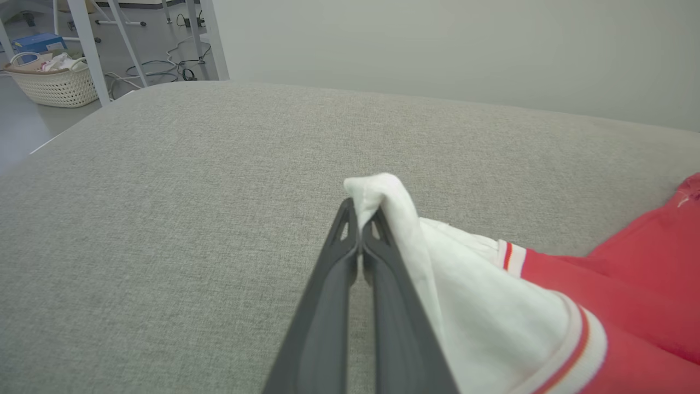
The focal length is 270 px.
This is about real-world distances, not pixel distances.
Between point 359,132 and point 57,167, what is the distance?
291mm

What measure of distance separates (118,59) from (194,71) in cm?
50.0

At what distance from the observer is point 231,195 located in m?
0.21

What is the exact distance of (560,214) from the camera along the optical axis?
217 mm

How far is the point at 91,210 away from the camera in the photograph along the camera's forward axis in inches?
7.73

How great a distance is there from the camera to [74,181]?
220 mm

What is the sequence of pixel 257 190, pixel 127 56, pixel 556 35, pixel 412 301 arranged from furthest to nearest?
pixel 127 56
pixel 556 35
pixel 257 190
pixel 412 301

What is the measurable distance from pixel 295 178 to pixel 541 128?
31.7 centimetres

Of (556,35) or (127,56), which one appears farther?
(127,56)

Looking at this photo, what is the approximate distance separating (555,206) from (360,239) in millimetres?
223

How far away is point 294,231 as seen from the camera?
0.19 meters

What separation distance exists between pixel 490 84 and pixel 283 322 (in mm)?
637

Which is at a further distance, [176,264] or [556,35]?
[556,35]

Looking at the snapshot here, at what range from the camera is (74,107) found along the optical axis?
102.0 cm

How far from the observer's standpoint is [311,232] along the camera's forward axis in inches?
7.52

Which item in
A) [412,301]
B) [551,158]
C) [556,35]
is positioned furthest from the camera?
[556,35]

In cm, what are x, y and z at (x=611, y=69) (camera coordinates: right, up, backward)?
(53.9, 24.3, -52.6)

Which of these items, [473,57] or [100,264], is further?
[473,57]

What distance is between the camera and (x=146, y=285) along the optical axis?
15.9 centimetres

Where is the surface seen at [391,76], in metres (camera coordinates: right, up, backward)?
(0.095, 0.254, -0.609)

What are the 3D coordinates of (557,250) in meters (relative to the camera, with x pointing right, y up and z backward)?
(0.151, -0.046, -0.191)

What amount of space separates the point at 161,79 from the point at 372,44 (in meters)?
1.20

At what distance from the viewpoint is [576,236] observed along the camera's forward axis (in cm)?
20.1
